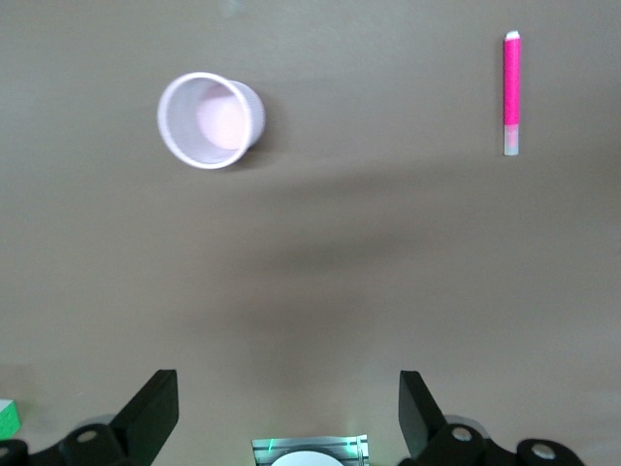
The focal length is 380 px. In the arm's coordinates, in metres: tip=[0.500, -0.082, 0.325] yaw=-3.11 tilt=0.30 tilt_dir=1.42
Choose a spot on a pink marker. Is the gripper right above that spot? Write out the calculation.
Pink marker: at (511, 39)
Going straight down, the gripper lands at: (318, 189)
Offset right in the image ≈ 0.203 m
Offset up in the image ≈ 0.162 m
Image right, in the arm's axes = (cos(yaw), sin(yaw)) = (cos(-3.11), sin(-3.11)) = (-1.000, -0.032)
Image up, in the arm's axes = (-sin(yaw), cos(yaw)) = (0.032, -1.000)
Move = offset right × image right + offset up × image up = 0.203 × (-1.000, -0.032) + 0.162 × (0.032, -1.000) = (-0.198, -0.168) m
Goal = tip + move = (0.500, -0.082) + (-0.198, -0.168) = (0.302, -0.250) m
Length of the move = √((-0.198)² + (-0.168)²) = 0.260 m
Lined up (within 0.02 m)? 0.260 ≥ 0.02, so no
